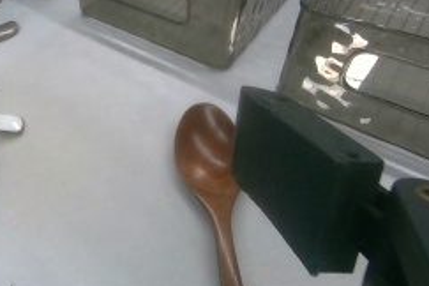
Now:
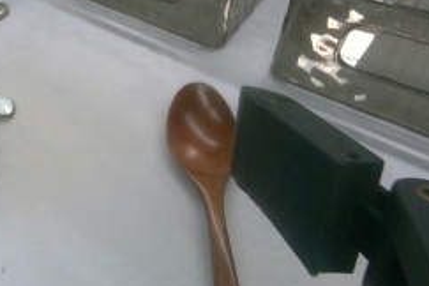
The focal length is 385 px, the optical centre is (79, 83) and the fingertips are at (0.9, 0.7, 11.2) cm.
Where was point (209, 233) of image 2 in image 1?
[217, 253]
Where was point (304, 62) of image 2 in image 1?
[309, 85]
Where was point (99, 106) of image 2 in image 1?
[107, 125]
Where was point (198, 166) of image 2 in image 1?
[205, 186]
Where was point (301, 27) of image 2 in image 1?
[306, 50]
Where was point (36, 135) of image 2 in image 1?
[44, 152]
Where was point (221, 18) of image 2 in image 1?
[227, 40]
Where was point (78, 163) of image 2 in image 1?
[86, 181]
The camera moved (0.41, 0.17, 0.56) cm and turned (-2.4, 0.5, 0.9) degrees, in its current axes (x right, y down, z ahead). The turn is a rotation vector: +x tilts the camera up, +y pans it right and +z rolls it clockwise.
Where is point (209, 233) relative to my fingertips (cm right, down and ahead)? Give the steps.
Same point in image 1: (217, 253)
Lens distortion: small
With the camera's turn undone = (217, 253) rotated by (2.4, -0.5, -0.9) degrees = (213, 231)
Disparity in x = 213 - 209 = 4 px, too small to triangulate
Estimated depth ≈ 19.2 cm
Right of the camera = (x - centre x) · depth / focal length = (209 - 79) · 19.2 / 385 = 6.5 cm
Down from the camera = (y - centre y) · depth / focal length = (233 - 83) · 19.2 / 385 = 7.5 cm
From the fingertips = (right, down, depth) - fingertips = (6.5, 7.5, 19.2) - (0.9, 0.7, 11.2) = (5.6, 6.8, 8.0) cm
Would the fingertips close on that exact spot? no
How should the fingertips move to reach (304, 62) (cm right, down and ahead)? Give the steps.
Same point in image 1: (309, 85)
Lens distortion: small
With the camera's turn undone = (309, 85) rotated by (2.4, -0.5, -0.9) degrees = (305, 65)
Disparity in y = 65 - 62 = 3 px, too small to triangulate
Estimated depth ≈ 24.0 cm
Right of the camera ≈ 14.2 cm
Down from the camera ≈ -1.3 cm
From the fingertips = (right, down, depth) - fingertips = (14.2, -1.3, 24.0) - (0.9, 0.7, 11.2) = (13.3, -2.0, 12.8) cm
Would the fingertips close on that exact spot? no
